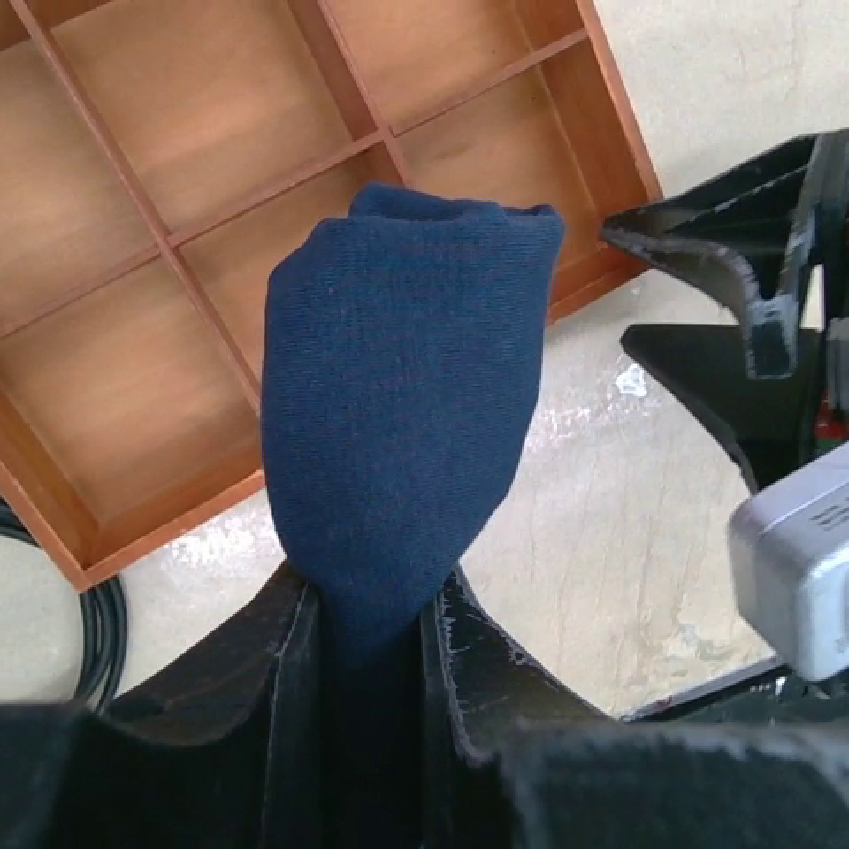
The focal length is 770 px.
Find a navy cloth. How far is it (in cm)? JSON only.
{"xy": [413, 283], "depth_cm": 10.9}
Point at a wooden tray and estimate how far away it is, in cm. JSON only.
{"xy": [53, 167], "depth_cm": 27.7}
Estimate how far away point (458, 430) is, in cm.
11.1
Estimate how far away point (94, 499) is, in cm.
30.8
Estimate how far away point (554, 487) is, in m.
0.36
